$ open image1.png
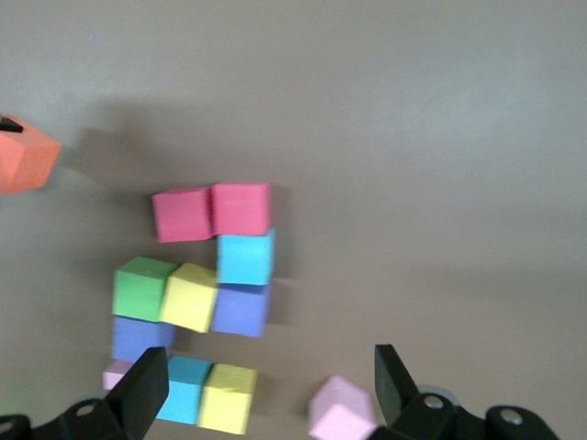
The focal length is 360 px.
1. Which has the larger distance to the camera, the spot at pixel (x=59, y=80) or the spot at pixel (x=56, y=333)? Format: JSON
{"answer": "spot at pixel (x=56, y=333)"}
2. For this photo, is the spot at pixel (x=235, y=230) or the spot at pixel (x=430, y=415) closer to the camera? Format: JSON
{"answer": "spot at pixel (x=430, y=415)"}
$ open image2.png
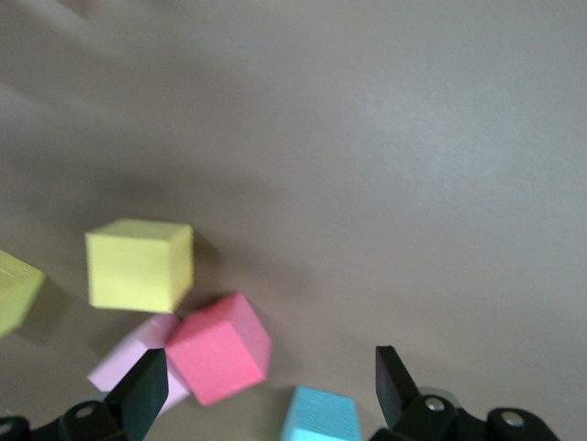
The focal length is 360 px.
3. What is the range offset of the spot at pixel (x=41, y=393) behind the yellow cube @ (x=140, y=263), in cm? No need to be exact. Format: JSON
{"answer_cm": 9}
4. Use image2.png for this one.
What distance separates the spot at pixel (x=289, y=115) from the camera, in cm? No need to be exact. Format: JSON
{"answer_cm": 30}
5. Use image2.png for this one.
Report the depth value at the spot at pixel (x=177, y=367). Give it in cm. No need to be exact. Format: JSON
{"answer_cm": 29}
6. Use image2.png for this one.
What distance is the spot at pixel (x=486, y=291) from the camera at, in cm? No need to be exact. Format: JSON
{"answer_cm": 33}
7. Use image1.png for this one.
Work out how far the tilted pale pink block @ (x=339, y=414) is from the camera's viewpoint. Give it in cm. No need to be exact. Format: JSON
{"answer_cm": 46}
